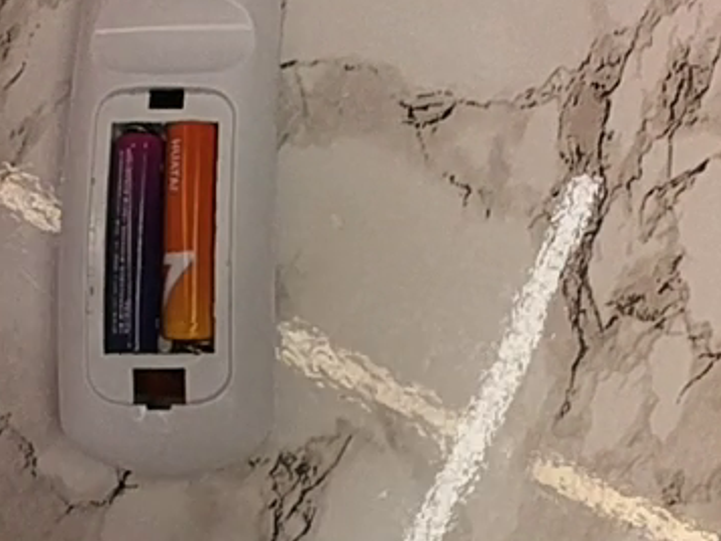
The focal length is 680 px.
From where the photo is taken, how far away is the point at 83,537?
136 mm

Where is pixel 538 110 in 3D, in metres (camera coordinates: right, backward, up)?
(0.044, -0.165, 0.041)

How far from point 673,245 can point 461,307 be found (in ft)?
0.207

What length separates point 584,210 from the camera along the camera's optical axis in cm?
16.4

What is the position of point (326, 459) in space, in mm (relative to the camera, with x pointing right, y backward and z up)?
(-8, -147, -42)

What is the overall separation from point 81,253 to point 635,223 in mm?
132

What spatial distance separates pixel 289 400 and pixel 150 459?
0.114 ft

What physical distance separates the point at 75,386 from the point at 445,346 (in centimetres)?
8.1

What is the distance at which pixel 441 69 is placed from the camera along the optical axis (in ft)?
0.530

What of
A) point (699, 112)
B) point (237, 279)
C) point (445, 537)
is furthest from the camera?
point (699, 112)

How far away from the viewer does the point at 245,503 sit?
0.143 meters

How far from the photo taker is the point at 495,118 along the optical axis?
163 millimetres

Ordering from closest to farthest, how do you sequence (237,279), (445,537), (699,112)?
(237,279) → (445,537) → (699,112)

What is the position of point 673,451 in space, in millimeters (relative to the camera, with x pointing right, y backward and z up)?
(83, -162, -47)

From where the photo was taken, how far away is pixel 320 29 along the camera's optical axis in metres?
0.157

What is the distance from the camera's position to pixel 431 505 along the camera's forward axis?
0.150 m

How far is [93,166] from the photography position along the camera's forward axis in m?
0.126

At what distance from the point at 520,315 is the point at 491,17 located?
77 millimetres

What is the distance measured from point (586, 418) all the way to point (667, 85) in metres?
0.095

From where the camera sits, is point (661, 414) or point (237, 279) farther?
point (661, 414)

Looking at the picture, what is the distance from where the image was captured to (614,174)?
16.7cm

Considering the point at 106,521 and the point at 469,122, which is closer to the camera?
the point at 106,521

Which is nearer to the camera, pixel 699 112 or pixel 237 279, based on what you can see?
pixel 237 279
